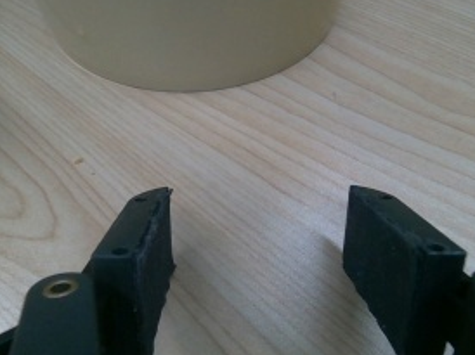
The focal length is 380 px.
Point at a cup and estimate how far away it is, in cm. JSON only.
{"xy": [162, 35], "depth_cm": 12.2}
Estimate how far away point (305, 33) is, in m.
0.14
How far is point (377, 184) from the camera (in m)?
0.12
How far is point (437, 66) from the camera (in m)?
0.15
